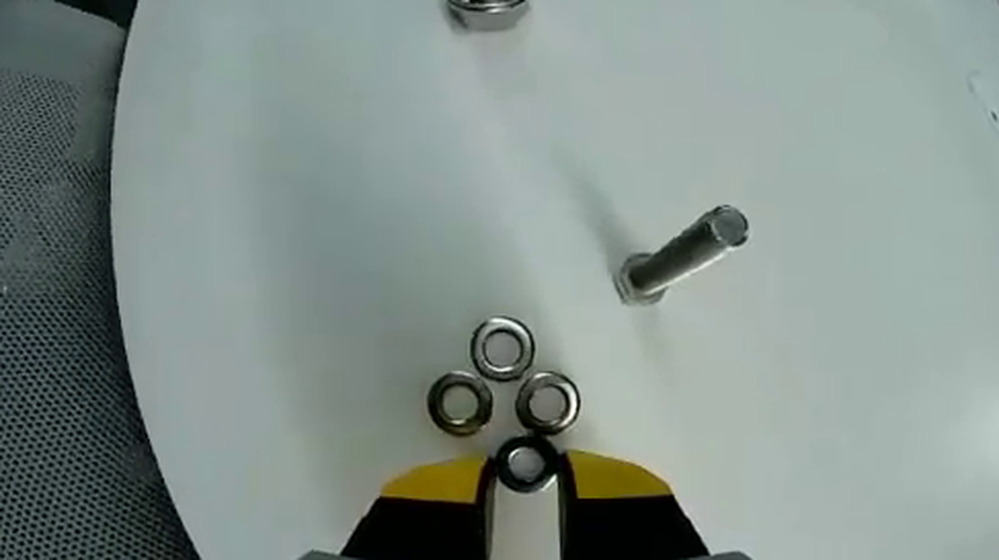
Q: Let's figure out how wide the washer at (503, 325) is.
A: 2.0 centimetres
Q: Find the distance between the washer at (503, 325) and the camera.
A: 13.4 centimetres
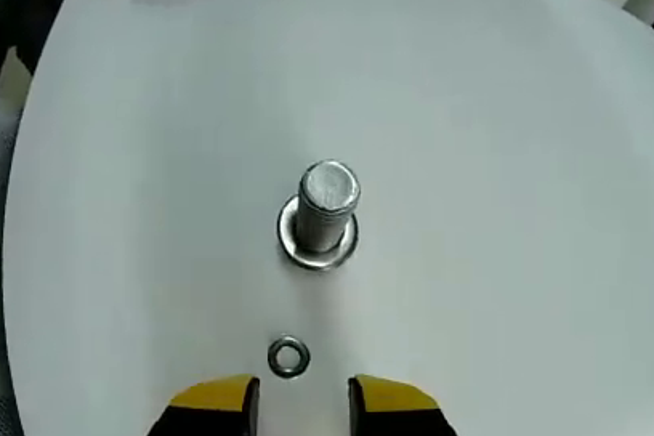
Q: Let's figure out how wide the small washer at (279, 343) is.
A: 2.0 centimetres
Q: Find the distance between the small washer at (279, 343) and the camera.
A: 15.4 centimetres
